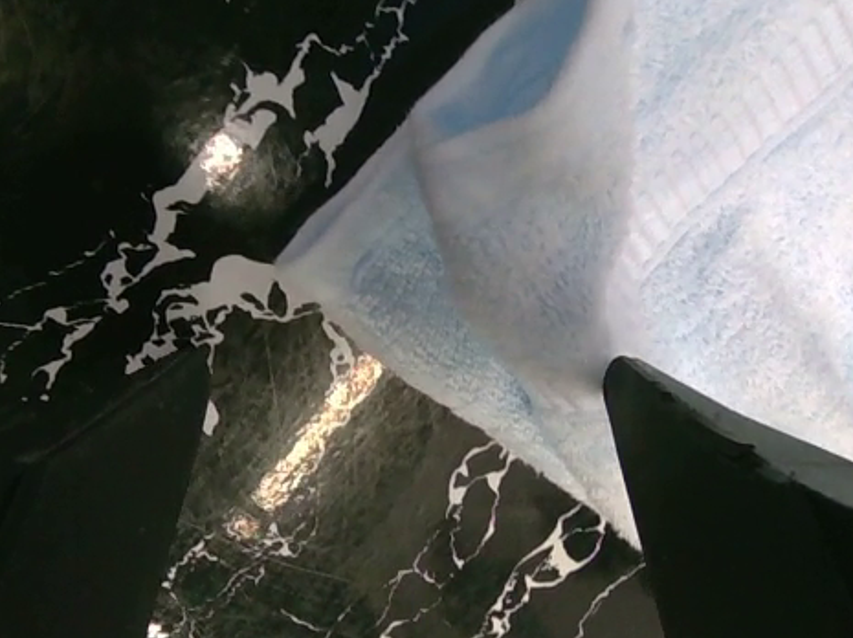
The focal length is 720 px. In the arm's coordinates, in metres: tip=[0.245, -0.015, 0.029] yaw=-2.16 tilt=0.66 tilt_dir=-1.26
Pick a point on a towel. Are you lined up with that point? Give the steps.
Towel: pixel (694, 167)
Going straight down, the gripper lands at: (391, 364)
Error right in the image ≈ 0.075 m
Error up in the image ≈ 0.038 m
Image right, in the arm's axes = (cos(yaw), sin(yaw)) = (cos(-2.16), sin(-2.16)) = (-0.556, -0.831)
Image up, in the arm's axes = (-sin(yaw), cos(yaw)) = (0.831, -0.556)
Move = error right × image right + error up × image up = 0.075 × (-0.556, -0.831) + 0.038 × (0.831, -0.556) = (-0.010, -0.083) m
New position = tip + move = (0.245, -0.015) + (-0.010, -0.083) = (0.235, -0.098) m
Distance to move = √((-0.010)² + (-0.083)²) = 0.084 m
Lined up (within 0.02 m)? 0.084 ≥ 0.02, so no
